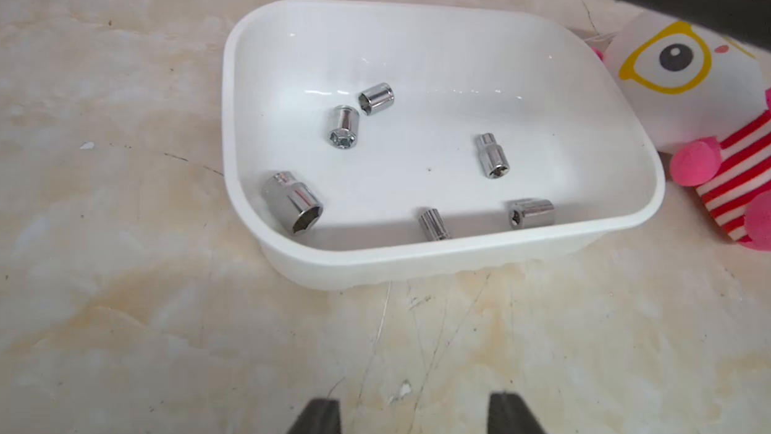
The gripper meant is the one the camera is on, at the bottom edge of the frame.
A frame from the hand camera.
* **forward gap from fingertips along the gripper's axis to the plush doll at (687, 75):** 0.237 meters.
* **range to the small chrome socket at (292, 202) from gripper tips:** 0.154 meters.
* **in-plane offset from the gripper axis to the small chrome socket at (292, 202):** 0.065 meters left, 0.025 meters down.
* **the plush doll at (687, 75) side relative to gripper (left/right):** Right.
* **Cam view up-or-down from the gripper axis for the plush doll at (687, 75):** Up.
